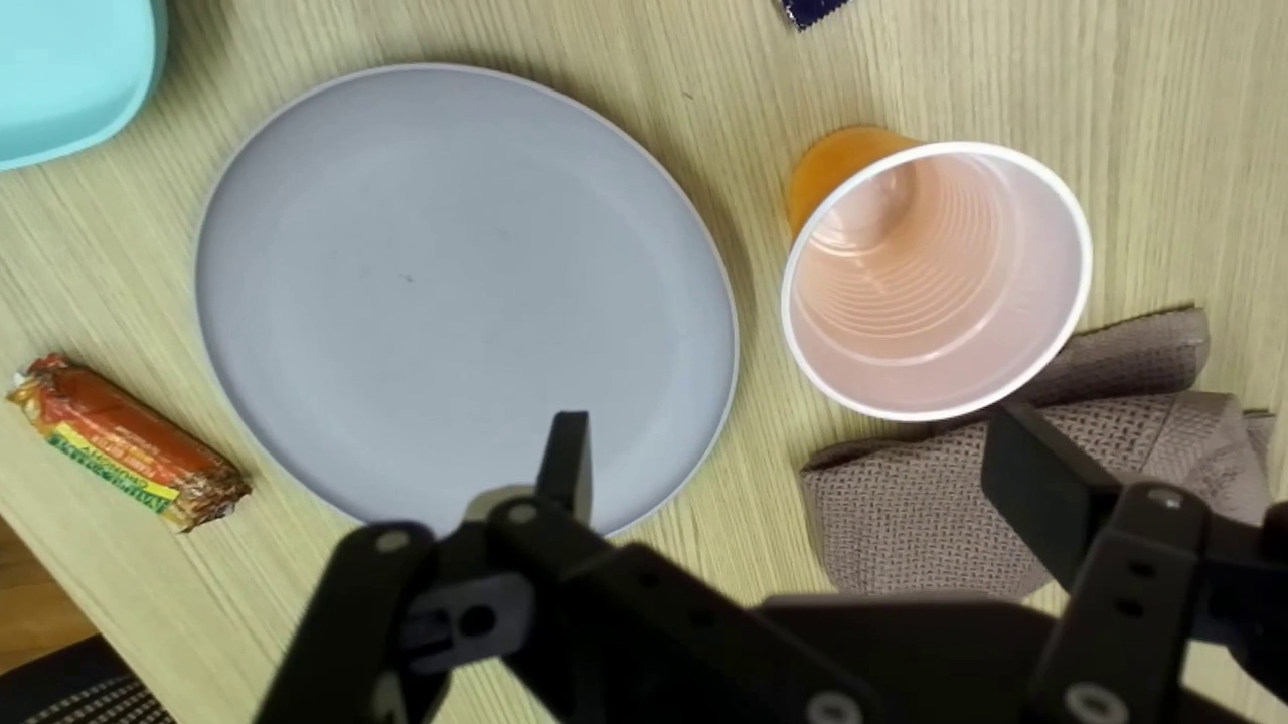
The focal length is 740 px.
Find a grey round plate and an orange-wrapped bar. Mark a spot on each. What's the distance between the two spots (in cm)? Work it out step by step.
Grey round plate: pixel (463, 293), depth ~ 36.5 cm
Orange-wrapped bar: pixel (131, 442), depth ~ 39.1 cm
Offset in the image plane ~ 19.8 cm
Depth offset = 39.1 - 36.5 = 2.6 cm
Straight-line distance = sqrt(offset in the image plane**2 + depth offset**2) = sqrt(19.8**2 + 2.6**2) = 20.0 cm
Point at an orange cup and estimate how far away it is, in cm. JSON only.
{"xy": [845, 176], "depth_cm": 21.9}
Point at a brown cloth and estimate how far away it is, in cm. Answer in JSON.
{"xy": [926, 502], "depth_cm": 38.2}
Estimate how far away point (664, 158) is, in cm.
33.0
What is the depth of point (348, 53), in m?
0.32
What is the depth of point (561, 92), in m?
0.32
